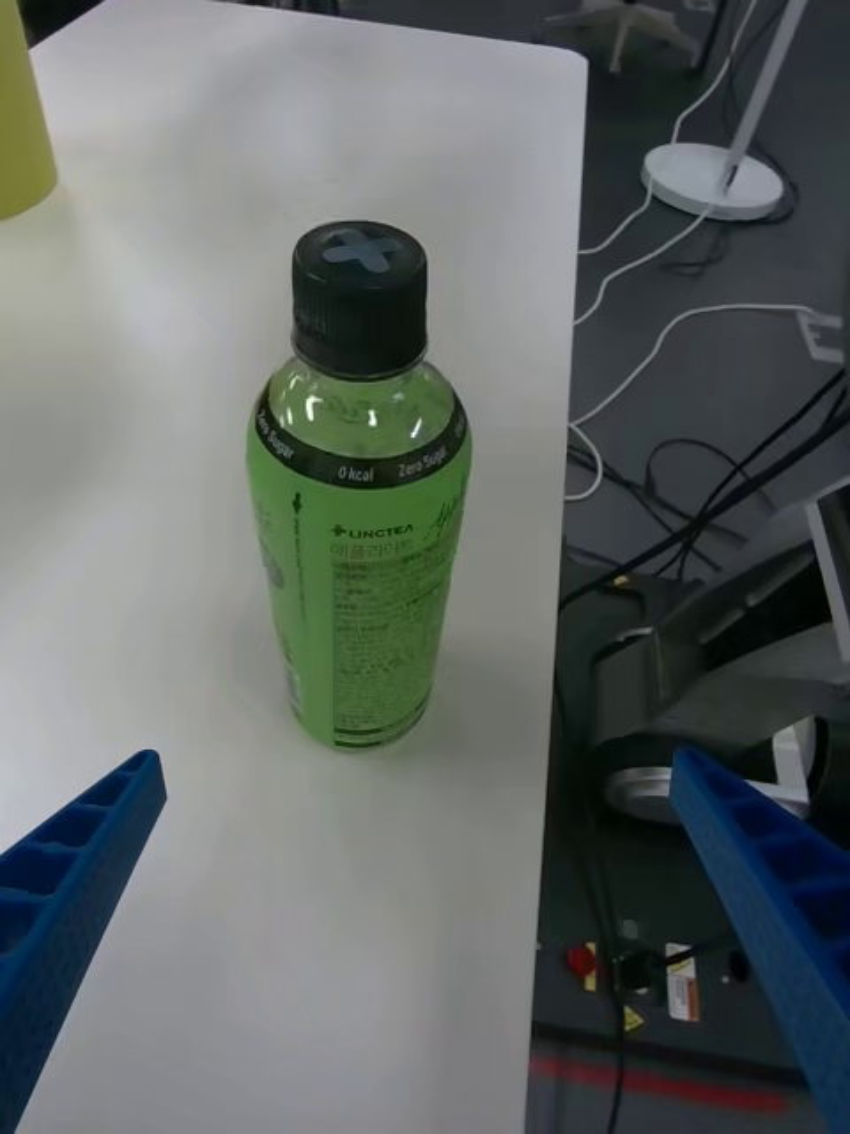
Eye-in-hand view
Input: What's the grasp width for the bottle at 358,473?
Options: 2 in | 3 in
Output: 2 in
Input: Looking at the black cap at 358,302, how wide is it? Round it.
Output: 1 in
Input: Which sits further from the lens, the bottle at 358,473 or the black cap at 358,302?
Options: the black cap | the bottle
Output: the bottle
